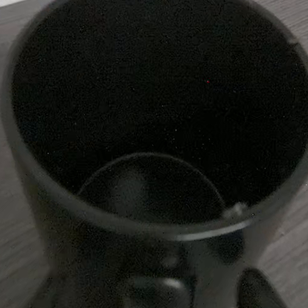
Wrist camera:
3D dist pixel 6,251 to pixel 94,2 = 4.2 inches
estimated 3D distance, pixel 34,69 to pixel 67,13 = 0.7 inches
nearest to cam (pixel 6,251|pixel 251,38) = pixel 251,38
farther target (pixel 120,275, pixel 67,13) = pixel 67,13
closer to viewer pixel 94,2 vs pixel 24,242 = pixel 94,2
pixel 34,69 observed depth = 4.4 inches
